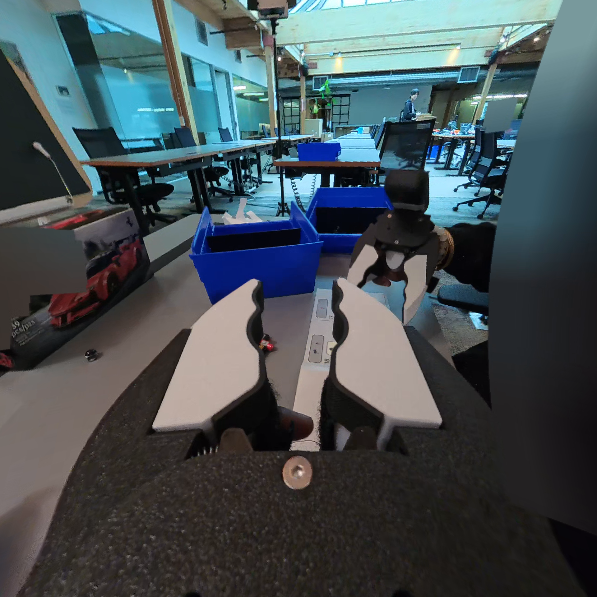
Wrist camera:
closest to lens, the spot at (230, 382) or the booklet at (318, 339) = spot at (230, 382)
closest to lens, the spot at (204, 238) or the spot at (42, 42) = spot at (204, 238)
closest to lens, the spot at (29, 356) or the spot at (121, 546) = spot at (121, 546)
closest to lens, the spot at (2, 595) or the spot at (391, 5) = spot at (2, 595)
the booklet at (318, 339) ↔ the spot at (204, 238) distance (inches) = 12
